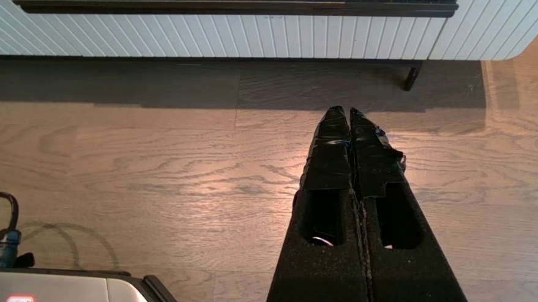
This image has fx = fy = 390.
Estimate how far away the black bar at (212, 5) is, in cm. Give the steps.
Actual size: about 59.2 cm
Endpoints: (15, 3), (456, 8)
Apparent size = sqrt((456 - 15)^2 + (8 - 3)^2) = 441 px
Depth = focal length * actual size / apparent size = 390 * 59.2 / 441 = 52.4 cm
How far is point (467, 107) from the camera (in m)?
0.76
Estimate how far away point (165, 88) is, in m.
0.79
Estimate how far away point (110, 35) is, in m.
0.62
